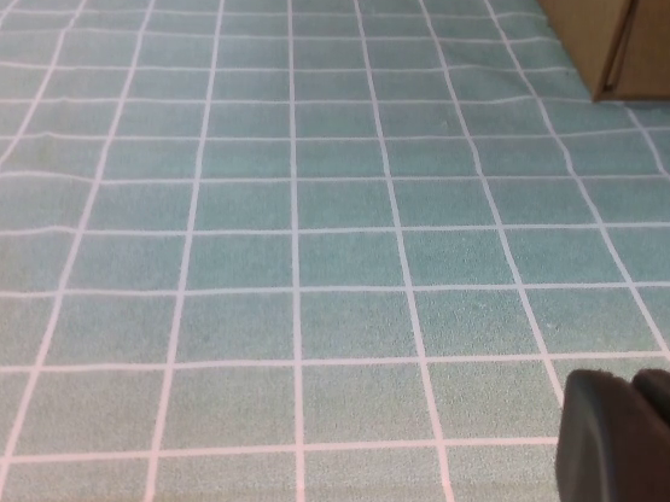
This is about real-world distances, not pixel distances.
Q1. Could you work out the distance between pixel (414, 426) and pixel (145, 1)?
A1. Roughly 0.381m.

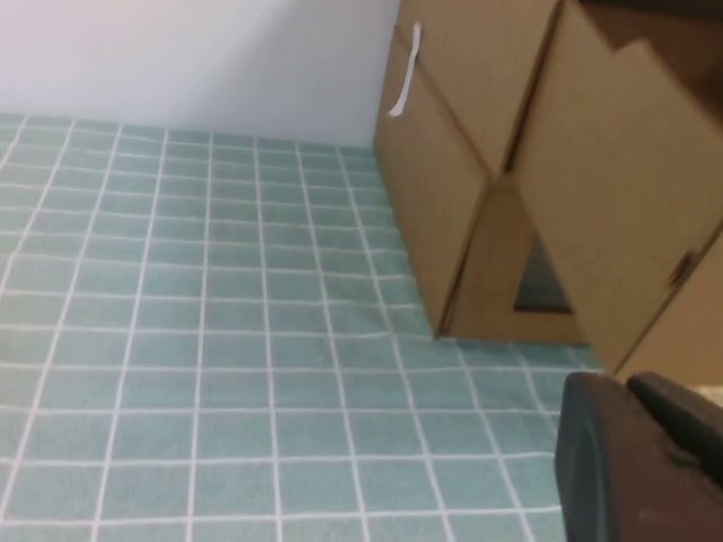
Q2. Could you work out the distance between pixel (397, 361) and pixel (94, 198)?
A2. Roughly 0.314m.

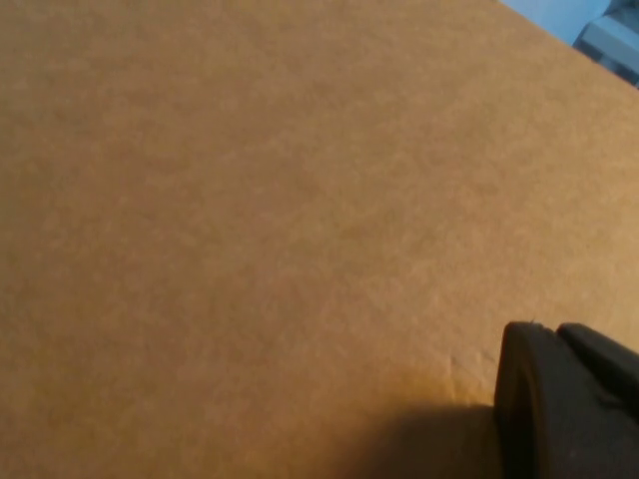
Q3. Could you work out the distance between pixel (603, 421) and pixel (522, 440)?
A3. Roughly 0.020m.

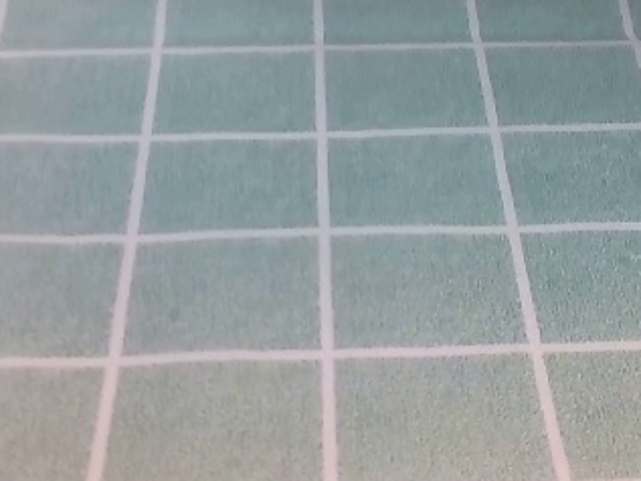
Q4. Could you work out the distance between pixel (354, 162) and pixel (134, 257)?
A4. Roughly 0.063m.

